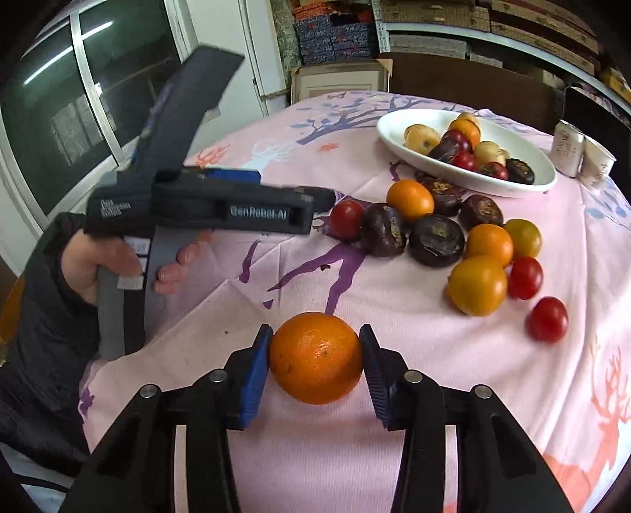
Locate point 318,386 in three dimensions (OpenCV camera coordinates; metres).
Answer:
(0.001, 0.048, 0.091)

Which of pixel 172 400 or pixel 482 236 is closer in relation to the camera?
pixel 172 400

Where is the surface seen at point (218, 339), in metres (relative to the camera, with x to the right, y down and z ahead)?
(-0.068, 0.048, 0.152)

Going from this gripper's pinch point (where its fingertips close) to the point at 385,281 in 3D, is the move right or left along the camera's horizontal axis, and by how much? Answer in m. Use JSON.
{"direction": "right", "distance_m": 0.045}

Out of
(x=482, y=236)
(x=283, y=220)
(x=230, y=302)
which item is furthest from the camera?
(x=230, y=302)

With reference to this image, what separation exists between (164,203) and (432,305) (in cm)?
16.2

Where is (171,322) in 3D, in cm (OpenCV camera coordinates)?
(-11.6, 4.3, 16.6)

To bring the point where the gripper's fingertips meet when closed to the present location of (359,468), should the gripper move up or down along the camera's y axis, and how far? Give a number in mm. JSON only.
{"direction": "down", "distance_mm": 59}

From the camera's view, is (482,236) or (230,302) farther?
(230,302)

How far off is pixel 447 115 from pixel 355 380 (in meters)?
0.425

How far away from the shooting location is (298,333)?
99 millimetres

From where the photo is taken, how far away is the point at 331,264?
0.589 feet

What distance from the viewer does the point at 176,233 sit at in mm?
140

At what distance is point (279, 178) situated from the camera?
0.278 meters

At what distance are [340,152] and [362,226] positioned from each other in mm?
183

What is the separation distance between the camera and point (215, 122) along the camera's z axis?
1.086 meters

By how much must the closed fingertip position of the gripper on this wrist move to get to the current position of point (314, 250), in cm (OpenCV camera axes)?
(-0.3, -5.1, 6.2)

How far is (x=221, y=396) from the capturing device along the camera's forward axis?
0.066 metres

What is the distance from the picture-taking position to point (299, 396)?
95 millimetres

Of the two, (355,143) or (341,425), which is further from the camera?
(355,143)

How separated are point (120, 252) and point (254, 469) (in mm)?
137

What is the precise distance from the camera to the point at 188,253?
5.92 inches

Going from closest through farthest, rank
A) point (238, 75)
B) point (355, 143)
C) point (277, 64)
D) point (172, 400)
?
point (172, 400) → point (355, 143) → point (238, 75) → point (277, 64)

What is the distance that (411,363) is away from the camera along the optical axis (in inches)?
4.82

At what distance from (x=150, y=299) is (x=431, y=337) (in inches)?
7.33

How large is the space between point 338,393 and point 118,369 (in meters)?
0.177

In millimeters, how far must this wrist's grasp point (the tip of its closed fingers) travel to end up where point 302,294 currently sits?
43
